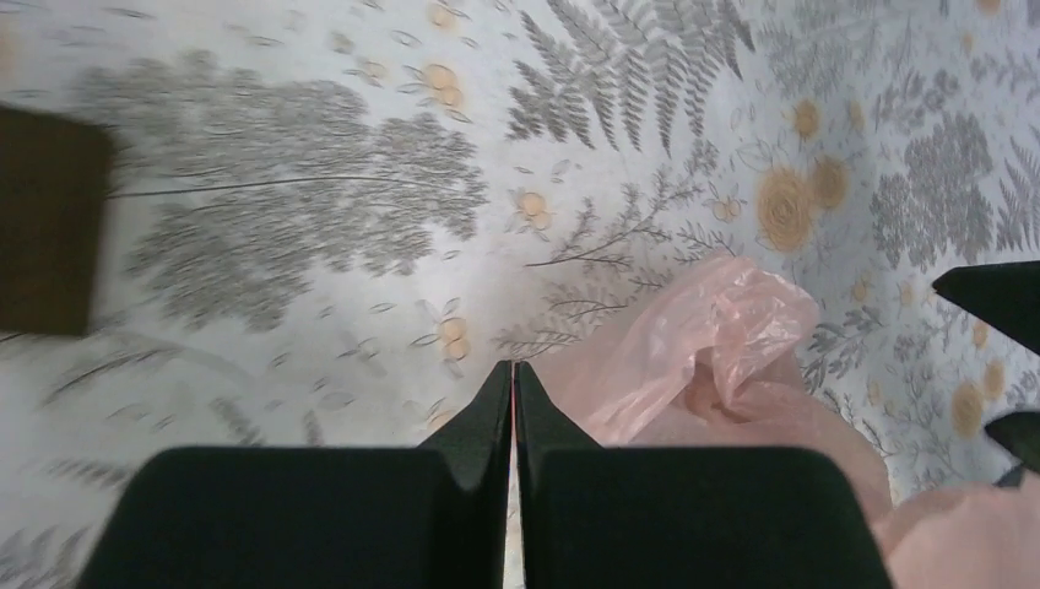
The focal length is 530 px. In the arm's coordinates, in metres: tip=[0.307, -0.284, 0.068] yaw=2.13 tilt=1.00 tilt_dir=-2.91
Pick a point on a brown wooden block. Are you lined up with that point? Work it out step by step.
Brown wooden block: pixel (55, 150)
Going straight down, the gripper lands at: (448, 355)
Error right in the image: about -0.115 m
Error up in the image: about 0.058 m
Image right, in the arm's axes = (cos(yaw), sin(yaw)) = (cos(2.13), sin(2.13)) = (-0.531, 0.848)
Image up, in the arm's axes = (-sin(yaw), cos(yaw)) = (-0.848, -0.531)
Move = error right * image right + error up * image up = -0.115 * (-0.531, 0.848) + 0.058 * (-0.848, -0.531) = (0.012, -0.128) m
Goal = tip + move = (0.307, -0.284) + (0.012, -0.128) = (0.319, -0.412) m
Distance to move = sqrt(0.012^2 + (-0.128)^2) = 0.129 m
Lined up (within 0.02 m)? 0.129 >= 0.02, so no
